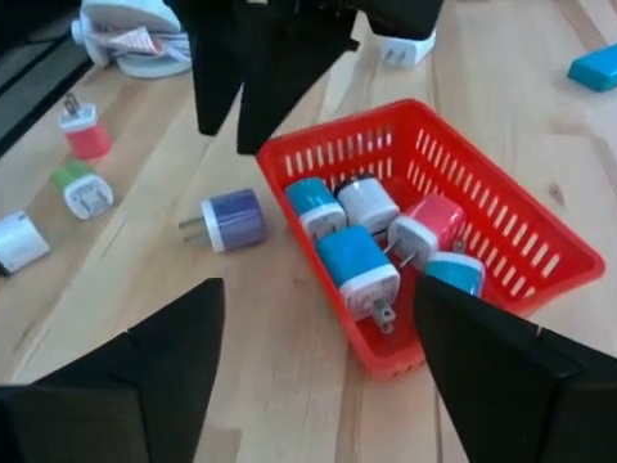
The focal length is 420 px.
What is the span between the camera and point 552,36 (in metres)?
0.43

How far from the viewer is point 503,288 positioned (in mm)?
227

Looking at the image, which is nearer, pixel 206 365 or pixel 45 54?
pixel 206 365

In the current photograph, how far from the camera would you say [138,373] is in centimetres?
6.1

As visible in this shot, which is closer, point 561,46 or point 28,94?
point 561,46

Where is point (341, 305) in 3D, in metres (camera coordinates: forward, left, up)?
(0.180, -0.014, -0.031)

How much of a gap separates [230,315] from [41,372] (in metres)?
0.11

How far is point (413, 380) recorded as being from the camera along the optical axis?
210 millimetres

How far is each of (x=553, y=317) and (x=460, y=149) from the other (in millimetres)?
103

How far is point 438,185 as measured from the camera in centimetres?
26.5

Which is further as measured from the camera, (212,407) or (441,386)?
(212,407)

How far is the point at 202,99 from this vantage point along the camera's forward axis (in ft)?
0.80

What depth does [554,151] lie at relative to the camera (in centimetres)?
31.5

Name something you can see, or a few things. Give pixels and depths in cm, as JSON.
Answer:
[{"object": "red tray", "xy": [523, 245], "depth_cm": 20.8}]

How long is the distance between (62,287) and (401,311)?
21.0 cm

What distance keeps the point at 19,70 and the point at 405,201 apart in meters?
2.81

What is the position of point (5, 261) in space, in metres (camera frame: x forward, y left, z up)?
(0.254, 0.191, -0.019)

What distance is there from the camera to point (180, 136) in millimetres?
359
